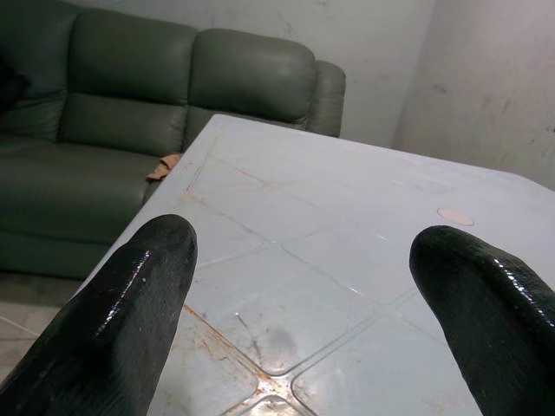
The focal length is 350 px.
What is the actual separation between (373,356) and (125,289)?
199 mm

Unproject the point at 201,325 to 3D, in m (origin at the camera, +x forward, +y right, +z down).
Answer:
(0.220, -0.050, 0.073)

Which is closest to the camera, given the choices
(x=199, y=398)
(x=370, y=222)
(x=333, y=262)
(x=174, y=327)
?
(x=174, y=327)

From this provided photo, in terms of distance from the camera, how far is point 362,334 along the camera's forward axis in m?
0.24

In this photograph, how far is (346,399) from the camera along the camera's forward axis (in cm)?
19.1

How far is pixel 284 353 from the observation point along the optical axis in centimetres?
21.3

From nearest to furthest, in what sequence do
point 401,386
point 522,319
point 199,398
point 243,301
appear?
point 522,319 < point 199,398 < point 401,386 < point 243,301

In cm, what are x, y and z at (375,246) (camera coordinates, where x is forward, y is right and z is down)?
(36.6, 9.7, 3.9)

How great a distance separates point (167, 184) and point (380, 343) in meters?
0.29

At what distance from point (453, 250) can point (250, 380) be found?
14.7 cm

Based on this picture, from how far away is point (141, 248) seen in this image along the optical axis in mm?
77

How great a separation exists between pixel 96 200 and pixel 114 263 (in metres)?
1.05

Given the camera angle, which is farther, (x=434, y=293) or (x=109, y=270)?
(x=434, y=293)

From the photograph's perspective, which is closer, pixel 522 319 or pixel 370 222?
pixel 522 319

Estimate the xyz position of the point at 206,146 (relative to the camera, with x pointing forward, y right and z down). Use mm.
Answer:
(570, -121, -100)

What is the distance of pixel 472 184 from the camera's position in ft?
2.28

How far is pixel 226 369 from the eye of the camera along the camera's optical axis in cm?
19.4

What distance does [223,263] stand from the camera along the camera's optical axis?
284 mm

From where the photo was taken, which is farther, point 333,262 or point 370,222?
point 370,222

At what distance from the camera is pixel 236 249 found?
30.9 centimetres

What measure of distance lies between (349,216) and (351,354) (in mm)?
224

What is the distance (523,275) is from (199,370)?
6.65 inches

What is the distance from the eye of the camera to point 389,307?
10.80 inches
